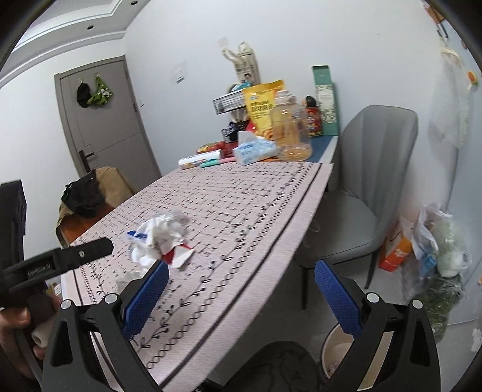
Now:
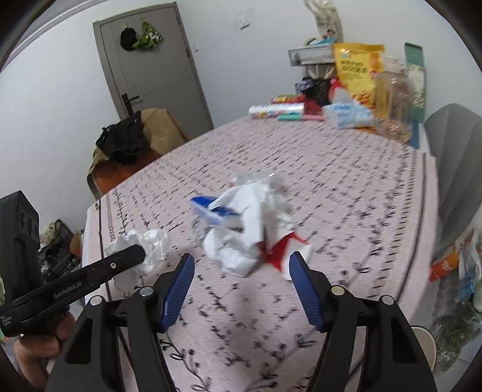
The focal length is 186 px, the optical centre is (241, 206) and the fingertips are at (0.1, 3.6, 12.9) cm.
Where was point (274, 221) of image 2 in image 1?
[170, 238]
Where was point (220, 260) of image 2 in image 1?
[139, 262]
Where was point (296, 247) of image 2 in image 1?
[182, 251]
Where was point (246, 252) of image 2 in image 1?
[150, 255]
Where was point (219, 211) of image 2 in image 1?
[139, 236]
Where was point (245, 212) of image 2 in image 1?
[148, 233]
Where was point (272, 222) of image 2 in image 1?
[169, 238]
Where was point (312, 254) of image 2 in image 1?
[194, 254]
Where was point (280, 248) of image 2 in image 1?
[171, 253]
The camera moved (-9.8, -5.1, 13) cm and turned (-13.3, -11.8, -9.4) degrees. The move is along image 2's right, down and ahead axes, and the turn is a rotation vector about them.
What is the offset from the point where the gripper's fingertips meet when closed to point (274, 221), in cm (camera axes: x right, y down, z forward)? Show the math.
Same point in image 1: (170, 238)
Lens distortion: too large to triangulate
Depth by eye ~ 18.8 cm
Right of the camera = (x - centre x) * depth / focal length = (274 - 241) * 18.8 / 186 = 3.3 cm
Down from the camera = (y - centre y) * depth / focal length = (221 - 206) * 18.8 / 186 = 1.5 cm
Offset = (right, down, depth) - fingertips = (3.3, 1.5, 18.8) - (0.1, 3.6, 12.9) = (3.2, -2.1, 5.9) cm
Between the fingers? no
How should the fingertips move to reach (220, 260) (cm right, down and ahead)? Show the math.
Same point in image 1: (139, 262)
Lens distortion: too large to triangulate
Depth by eye ~ 17.9 cm
Right of the camera = (x - centre x) * depth / focal length = (220 - 241) * 17.9 / 186 = -2.0 cm
Down from the camera = (y - centre y) * depth / focal length = (260 - 206) * 17.9 / 186 = 5.2 cm
Offset = (right, down, depth) - fingertips = (-2.0, 5.2, 17.9) - (0.1, 3.6, 12.9) = (-2.1, 1.6, 5.0) cm
Between the fingers? no
